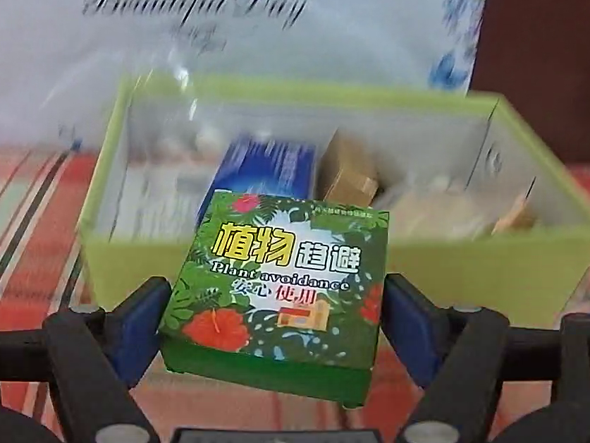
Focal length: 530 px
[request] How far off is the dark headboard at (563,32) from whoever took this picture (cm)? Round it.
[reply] Around 43 cm
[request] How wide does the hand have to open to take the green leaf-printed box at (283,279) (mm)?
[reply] Around 54 mm
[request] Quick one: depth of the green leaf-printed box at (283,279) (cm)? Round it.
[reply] Around 14 cm
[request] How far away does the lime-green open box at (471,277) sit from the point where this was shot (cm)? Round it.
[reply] Around 25 cm
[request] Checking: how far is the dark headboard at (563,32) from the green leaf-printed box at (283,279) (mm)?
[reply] Around 421 mm
